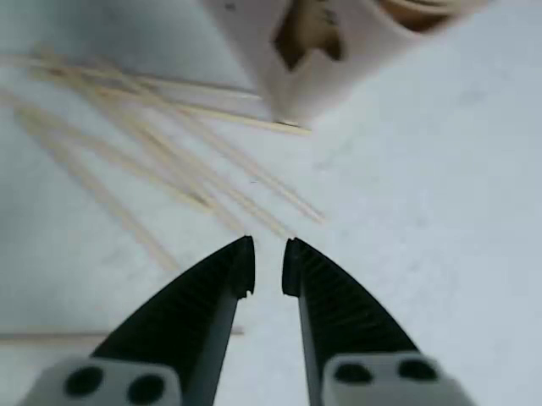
Operator: Which lies at the greater depth: the spot at (502, 66) or the spot at (184, 244)?
Robot: The spot at (502, 66) is farther.
Operator: If I'm looking through this camera, how far away is the spot at (256, 375), in cm?
Robot: The camera is 28.2 centimetres from the spot at (256, 375).
Operator: So how far away from us is the spot at (199, 103) in this picture, in cm?
Robot: That's 27.5 centimetres.
Operator: From the camera's viewpoint, is the spot at (93, 146) closer in than the spot at (455, 63)?
Robot: Yes.
Operator: Calculate the distance from the spot at (455, 63) to the spot at (199, 103). I need it in cm.
Robot: 22.3 centimetres or so.
Operator: I need the actual distance from the spot at (256, 375) to the spot at (184, 244), not the on-screen one. I need it in cm.
Robot: It comes to 11.0 centimetres.
